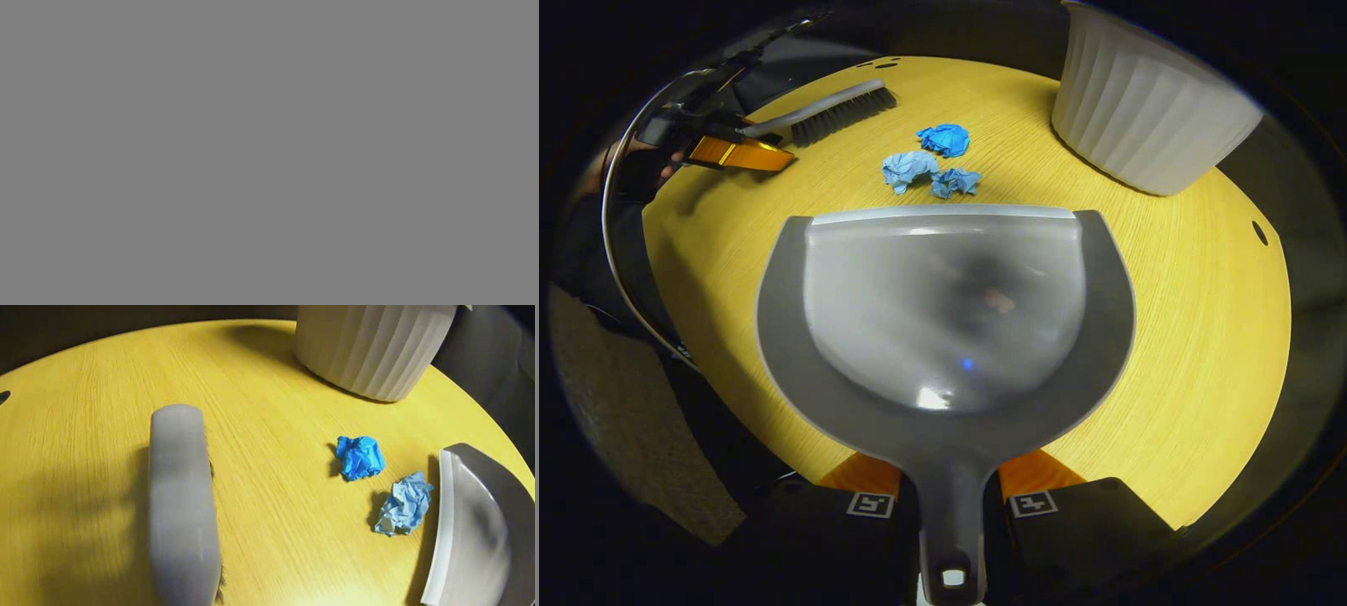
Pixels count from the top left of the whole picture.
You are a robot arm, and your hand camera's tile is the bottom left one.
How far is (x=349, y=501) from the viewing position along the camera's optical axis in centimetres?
17.9

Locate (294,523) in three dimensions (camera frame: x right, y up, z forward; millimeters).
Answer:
(19, -48, 162)

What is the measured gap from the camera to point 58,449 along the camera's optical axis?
6.46 inches

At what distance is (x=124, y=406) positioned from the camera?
0.673 ft

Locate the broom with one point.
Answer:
(182, 536)

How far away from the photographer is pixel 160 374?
9.58 inches

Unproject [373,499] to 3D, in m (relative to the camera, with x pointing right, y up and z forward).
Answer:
(0.082, -0.033, 0.184)

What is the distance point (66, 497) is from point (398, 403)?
355 millimetres

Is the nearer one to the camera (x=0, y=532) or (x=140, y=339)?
(x=0, y=532)

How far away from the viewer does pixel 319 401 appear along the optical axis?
0.823 feet

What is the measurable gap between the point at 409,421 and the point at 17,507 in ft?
1.276

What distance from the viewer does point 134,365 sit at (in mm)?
253

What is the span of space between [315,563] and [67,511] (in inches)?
6.68

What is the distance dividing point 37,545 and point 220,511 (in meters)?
0.131

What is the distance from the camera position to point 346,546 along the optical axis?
15.7cm

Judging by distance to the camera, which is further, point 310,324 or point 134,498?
point 310,324

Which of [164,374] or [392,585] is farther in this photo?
[164,374]

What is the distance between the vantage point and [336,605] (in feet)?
0.431
